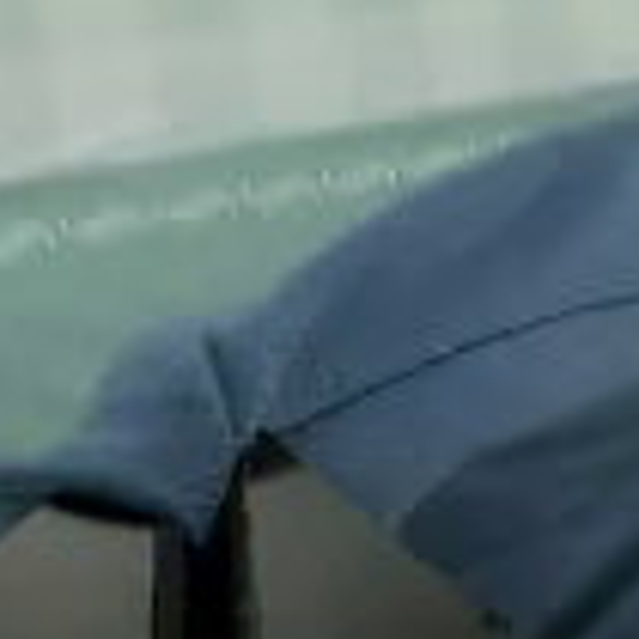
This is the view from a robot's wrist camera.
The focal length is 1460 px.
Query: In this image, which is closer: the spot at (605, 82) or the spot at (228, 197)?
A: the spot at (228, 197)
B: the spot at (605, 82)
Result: A
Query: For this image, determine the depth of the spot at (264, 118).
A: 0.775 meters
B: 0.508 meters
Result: B
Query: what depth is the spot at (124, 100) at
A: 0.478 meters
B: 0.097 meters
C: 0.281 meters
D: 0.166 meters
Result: A
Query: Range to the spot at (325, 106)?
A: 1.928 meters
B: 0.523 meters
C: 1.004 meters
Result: B
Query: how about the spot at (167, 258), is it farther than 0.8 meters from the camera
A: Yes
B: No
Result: B
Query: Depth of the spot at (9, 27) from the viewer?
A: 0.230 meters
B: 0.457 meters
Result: B
